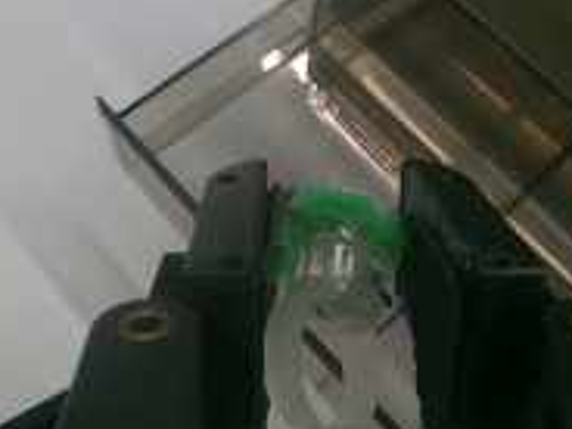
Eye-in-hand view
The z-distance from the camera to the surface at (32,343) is 184 mm.
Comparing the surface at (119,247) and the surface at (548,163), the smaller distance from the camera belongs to the surface at (548,163).
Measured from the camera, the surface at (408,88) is 192 mm away.
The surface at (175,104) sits 221 mm from the camera.
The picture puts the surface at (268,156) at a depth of 217 mm.
